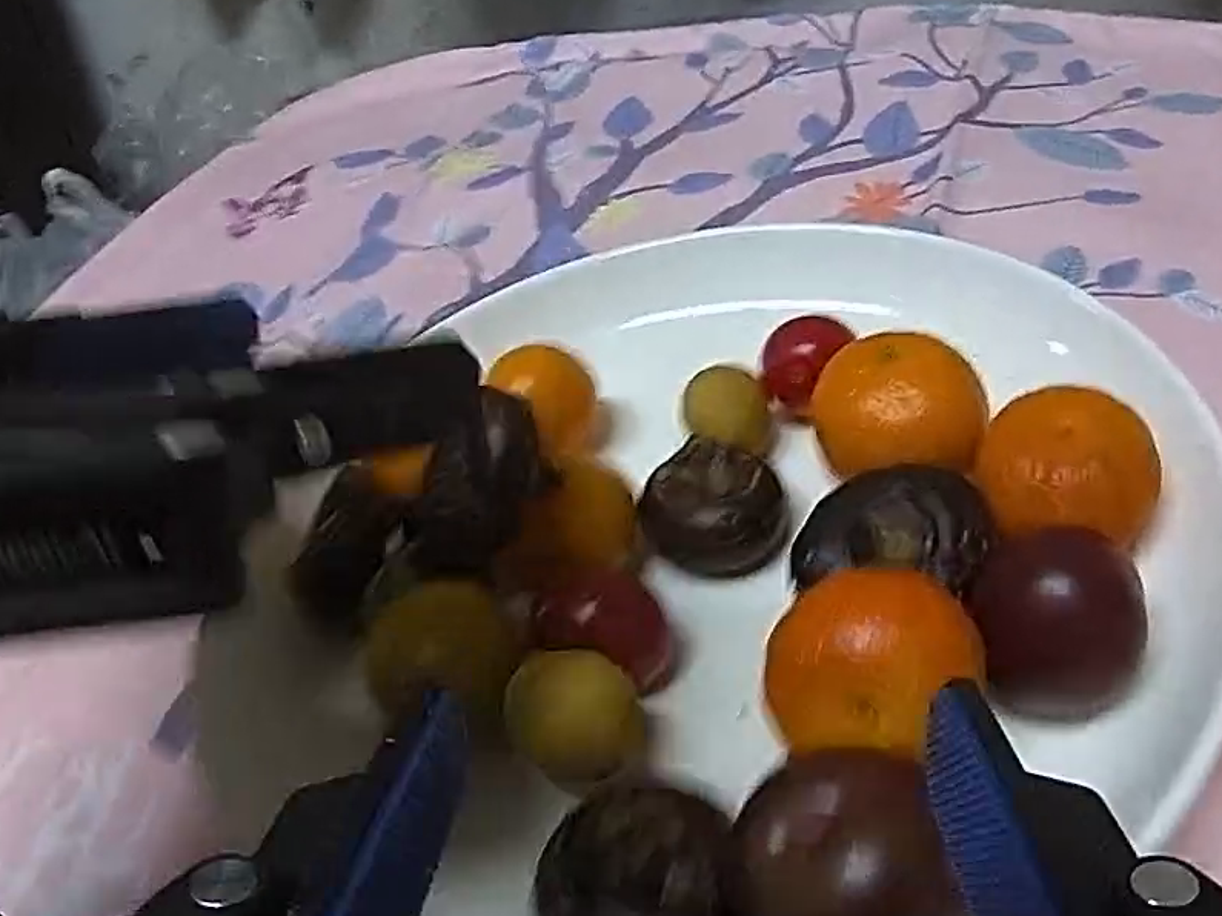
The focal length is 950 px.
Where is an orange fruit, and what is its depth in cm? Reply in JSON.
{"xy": [860, 657], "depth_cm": 16.4}
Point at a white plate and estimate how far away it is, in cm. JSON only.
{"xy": [288, 712], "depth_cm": 21.1}
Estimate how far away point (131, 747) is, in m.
0.230
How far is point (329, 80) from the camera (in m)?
1.165
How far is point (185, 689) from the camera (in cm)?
24.5
